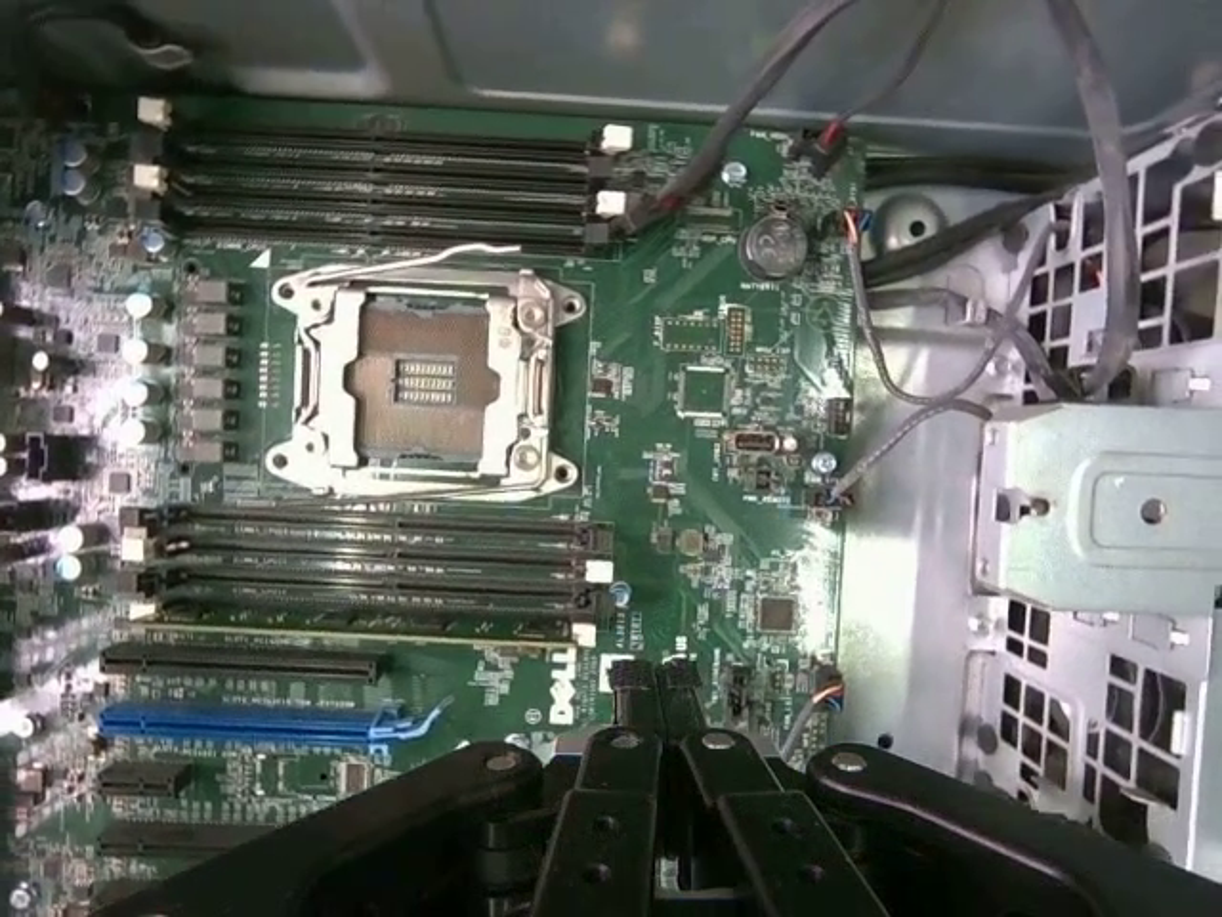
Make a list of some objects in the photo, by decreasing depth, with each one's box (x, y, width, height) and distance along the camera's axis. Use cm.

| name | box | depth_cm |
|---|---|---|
| black cable | [863, 189, 201, 99] | 26.5 |
| black PCIe slot | [157, 600, 416, 42] | 25.1 |
| green motherboard | [0, 99, 863, 816] | 24.9 |
| black PCIe slot | [157, 558, 431, 44] | 24.9 |
| black PCIe slot | [162, 533, 422, 48] | 24.8 |
| black RAM slot | [97, 820, 176, 38] | 24.7 |
| black RAM slot | [166, 181, 420, 44] | 24.7 |
| black PCIe slot | [166, 212, 418, 42] | 24.6 |
| black PCIe slot | [166, 187, 418, 44] | 24.6 |
| black PCIe slot | [170, 159, 418, 45] | 24.6 |
| black RAM slot | [95, 760, 98, 39] | 24.6 |
| blue PCIe slot | [97, 701, 348, 46] | 24.3 |
| black RAM slot | [101, 642, 285, 42] | 24.3 |
| black PCIe slot | [149, 577, 460, 46] | 24.1 |
| black PCIe slot | [170, 124, 420, 42] | 24.1 |
| black PCIe slot | [124, 504, 487, 50] | 24.0 |
| black cable | [834, 0, 117, 124] | 19.8 |
| black cable | [1046, 0, 94, 394] | 16.4 |

